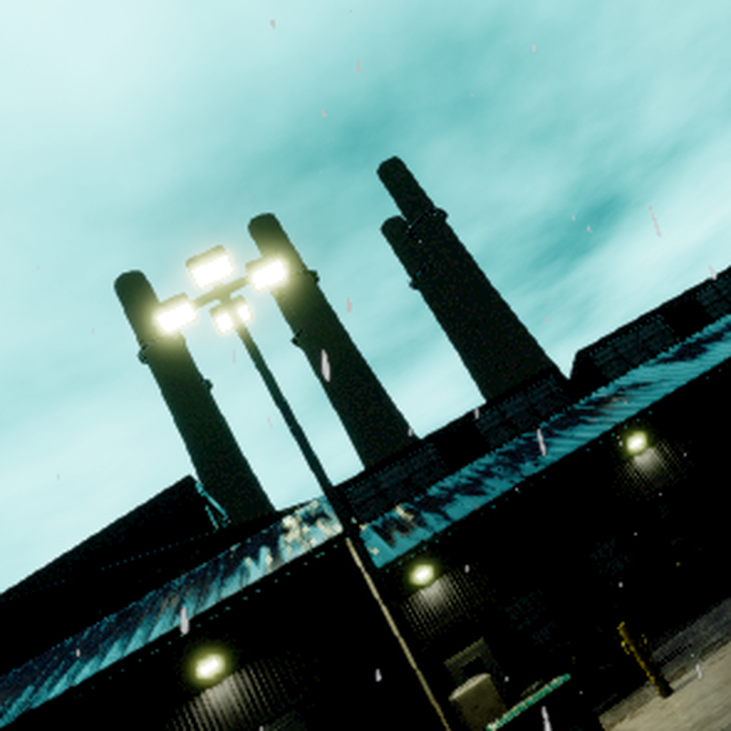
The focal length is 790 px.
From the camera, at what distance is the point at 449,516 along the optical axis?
23.2m

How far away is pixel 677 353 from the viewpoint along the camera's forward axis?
28.7m

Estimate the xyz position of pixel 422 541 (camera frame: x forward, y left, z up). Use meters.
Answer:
(22.18, -1.77, -4.84)

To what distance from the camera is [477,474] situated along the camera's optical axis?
26855 millimetres

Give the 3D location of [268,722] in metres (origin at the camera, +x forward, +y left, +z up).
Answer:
(21.01, 2.20, -8.95)

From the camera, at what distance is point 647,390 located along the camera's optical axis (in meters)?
25.3

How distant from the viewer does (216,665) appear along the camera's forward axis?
21191 millimetres

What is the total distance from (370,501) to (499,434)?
19.5 ft

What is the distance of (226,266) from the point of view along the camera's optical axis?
14315mm

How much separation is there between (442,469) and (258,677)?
1317 centimetres

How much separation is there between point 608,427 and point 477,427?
9.88 meters

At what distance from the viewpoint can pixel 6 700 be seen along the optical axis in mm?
17962

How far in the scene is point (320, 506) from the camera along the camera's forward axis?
69.5 feet

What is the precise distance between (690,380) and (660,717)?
14.9 m

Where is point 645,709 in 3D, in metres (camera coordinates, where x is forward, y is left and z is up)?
(11.96, -4.38, -5.29)

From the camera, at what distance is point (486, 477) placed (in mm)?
25658
